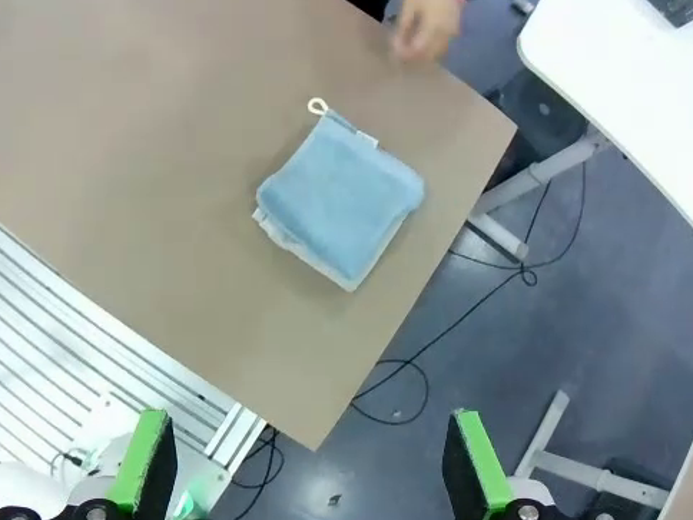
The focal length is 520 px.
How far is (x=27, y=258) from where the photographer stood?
735 millimetres

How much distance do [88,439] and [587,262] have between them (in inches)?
68.57

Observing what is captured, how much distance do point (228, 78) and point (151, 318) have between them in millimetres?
360

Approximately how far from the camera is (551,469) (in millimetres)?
1504

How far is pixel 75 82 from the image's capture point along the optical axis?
0.662 meters

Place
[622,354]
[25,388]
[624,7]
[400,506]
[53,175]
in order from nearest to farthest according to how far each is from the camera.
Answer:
[53,175] → [25,388] → [624,7] → [400,506] → [622,354]

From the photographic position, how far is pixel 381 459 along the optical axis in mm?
1566

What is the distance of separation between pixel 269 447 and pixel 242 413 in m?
0.794

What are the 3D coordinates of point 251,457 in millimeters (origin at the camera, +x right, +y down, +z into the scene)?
(-284, 599, 1479)

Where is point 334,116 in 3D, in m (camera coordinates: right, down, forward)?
(-0.016, -0.201, 0.712)

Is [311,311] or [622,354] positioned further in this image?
[622,354]

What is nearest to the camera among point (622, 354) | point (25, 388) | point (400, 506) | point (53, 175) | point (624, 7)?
point (53, 175)

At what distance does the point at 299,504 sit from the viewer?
1.494 meters

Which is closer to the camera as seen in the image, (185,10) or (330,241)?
(330,241)

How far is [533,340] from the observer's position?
68.04 inches

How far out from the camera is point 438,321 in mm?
1663

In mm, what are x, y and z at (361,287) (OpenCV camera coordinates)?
(21, 37, 711)

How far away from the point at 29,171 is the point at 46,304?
0.226m

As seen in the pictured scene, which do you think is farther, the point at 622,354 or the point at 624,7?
the point at 622,354

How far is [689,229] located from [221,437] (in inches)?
85.50

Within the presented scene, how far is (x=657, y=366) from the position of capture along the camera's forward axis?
1841mm

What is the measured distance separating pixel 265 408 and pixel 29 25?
69.7 cm

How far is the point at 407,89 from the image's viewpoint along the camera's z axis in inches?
30.45
